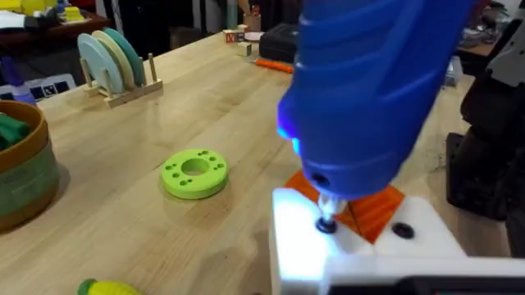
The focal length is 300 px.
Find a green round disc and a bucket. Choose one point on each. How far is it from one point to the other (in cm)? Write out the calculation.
Green round disc: at (195, 174), depth ≈ 42.1 cm
Bucket: at (20, 177), depth ≈ 31.0 cm
Gap in the image plane ≈ 15.8 cm
Depth gap = 42.1 − 31.0 = 11.1 cm
Distance = √(gap in the image plane² + depth gap²) = √(15.8² + 11.1²) = 19.3 cm
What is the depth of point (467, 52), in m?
1.20
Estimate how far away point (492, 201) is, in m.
0.39
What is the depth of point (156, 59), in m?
0.78
